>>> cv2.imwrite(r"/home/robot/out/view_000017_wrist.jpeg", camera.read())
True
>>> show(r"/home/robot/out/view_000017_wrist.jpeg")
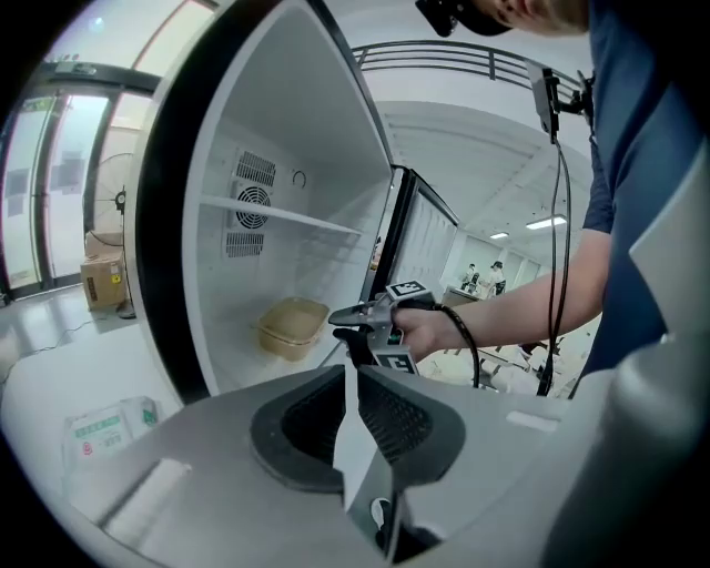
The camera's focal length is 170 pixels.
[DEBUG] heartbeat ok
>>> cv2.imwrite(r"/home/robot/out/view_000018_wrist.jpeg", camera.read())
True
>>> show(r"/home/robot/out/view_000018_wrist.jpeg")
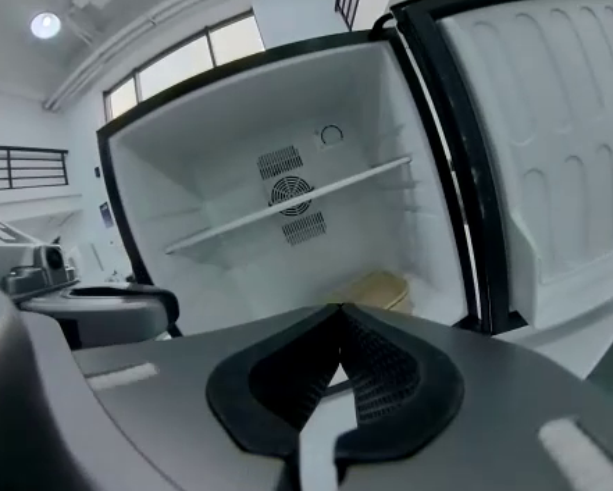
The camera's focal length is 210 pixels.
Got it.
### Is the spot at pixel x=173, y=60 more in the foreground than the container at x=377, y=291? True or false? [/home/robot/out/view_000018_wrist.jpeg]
false

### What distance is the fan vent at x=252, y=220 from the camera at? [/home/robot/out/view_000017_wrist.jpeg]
The fan vent at x=252, y=220 appears at a camera distance of 289 mm.

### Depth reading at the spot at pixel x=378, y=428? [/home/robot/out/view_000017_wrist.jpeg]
The estimated depth of the spot at pixel x=378, y=428 from the camera is 80 mm.

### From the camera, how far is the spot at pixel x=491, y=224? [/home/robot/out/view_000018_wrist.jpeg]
The spot at pixel x=491, y=224 lies at roughly 178 mm from the camera.

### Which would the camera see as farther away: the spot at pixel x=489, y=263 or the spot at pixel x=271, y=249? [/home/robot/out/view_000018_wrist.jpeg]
Between the spot at pixel x=489, y=263 and the spot at pixel x=271, y=249, the object deeper in the scene is the spot at pixel x=271, y=249.

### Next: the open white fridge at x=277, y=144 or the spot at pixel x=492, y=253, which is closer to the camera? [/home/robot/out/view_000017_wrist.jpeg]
In the depth comparison of the open white fridge at x=277, y=144 and the spot at pixel x=492, y=253, the closer one is the open white fridge at x=277, y=144.

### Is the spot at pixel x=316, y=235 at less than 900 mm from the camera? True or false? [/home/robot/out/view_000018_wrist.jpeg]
true

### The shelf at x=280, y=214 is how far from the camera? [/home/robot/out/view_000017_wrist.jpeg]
The shelf at x=280, y=214 is at a depth of 151 mm.

